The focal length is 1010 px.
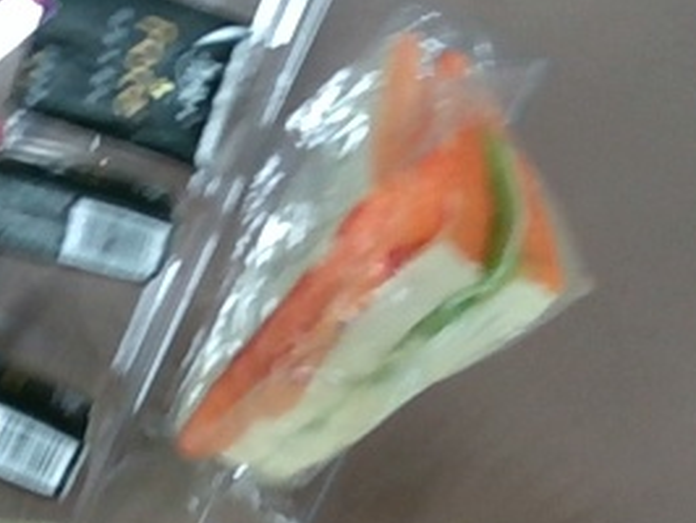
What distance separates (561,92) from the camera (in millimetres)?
497

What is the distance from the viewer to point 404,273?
9.74 inches

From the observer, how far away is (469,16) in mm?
485

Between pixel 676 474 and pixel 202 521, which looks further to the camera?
pixel 676 474

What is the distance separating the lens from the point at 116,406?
0.48m

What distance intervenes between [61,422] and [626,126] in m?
0.30

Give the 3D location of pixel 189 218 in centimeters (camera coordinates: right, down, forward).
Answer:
(-7.5, -2.0, 47.7)

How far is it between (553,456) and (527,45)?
0.20m

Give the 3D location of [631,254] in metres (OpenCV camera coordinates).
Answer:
(0.135, -0.001, 0.515)

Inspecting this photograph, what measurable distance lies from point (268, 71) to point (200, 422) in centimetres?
20.8

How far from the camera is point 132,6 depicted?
34.6cm

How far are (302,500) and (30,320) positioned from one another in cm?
16.5

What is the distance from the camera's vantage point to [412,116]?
0.918ft

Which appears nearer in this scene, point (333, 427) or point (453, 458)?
point (333, 427)

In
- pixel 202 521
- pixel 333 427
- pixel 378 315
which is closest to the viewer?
pixel 378 315

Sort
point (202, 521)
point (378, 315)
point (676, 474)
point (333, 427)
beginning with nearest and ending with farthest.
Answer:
point (378, 315) < point (333, 427) < point (202, 521) < point (676, 474)

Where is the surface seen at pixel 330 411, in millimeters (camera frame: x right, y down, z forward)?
(-5, 44, 293)

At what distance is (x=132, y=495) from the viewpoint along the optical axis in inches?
19.45

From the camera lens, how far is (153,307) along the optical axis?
47.9 cm

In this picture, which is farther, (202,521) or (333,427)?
(202,521)

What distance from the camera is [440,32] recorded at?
484mm

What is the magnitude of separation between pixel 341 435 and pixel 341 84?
8.65 inches

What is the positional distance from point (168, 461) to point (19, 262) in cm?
12.3
